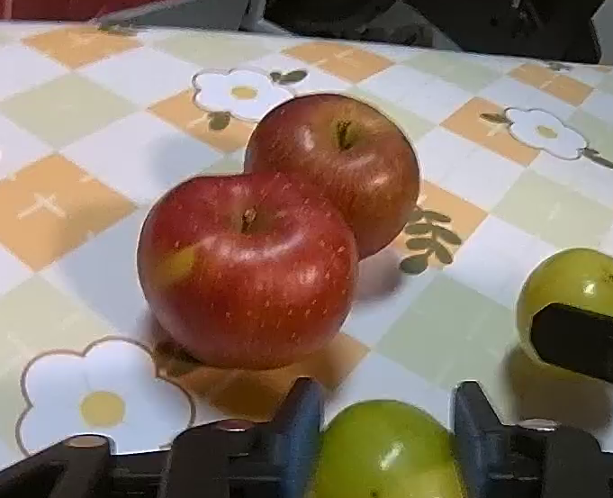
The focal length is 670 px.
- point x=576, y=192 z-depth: 33.8 cm
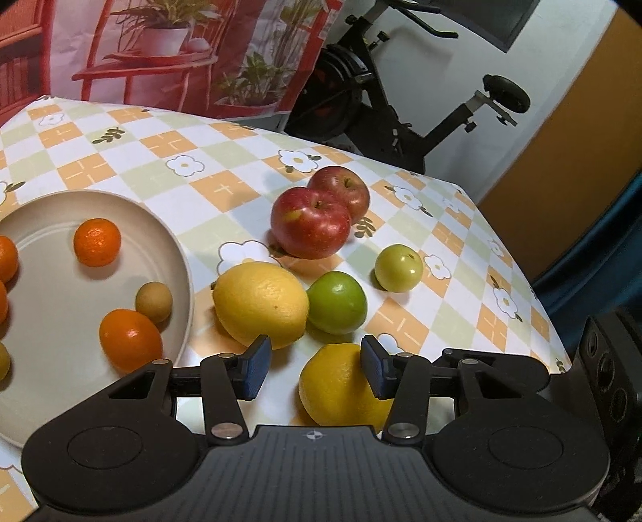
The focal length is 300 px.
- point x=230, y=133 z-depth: 37.1 cm
